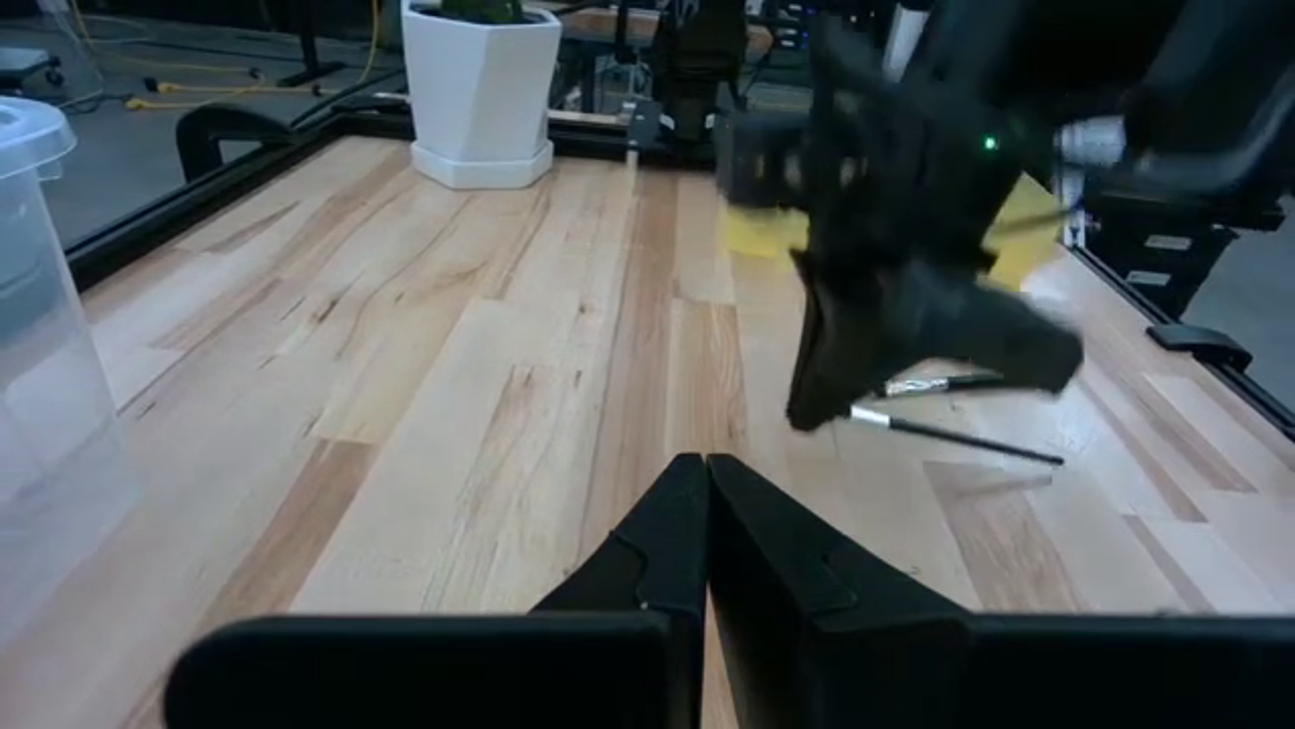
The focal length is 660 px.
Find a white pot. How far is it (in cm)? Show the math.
Position in the image: (478, 67)
Endpoints: (409, 94), (547, 94)
Span in pixels = 547 - 409 = 138 px
True span ≈ 11.9 cm
Depth = focal length · true span / span in pixels = 660 · 11.9 / 138 = 56.9 cm
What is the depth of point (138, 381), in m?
0.33
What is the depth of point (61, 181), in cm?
264.5
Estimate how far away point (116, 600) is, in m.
0.23
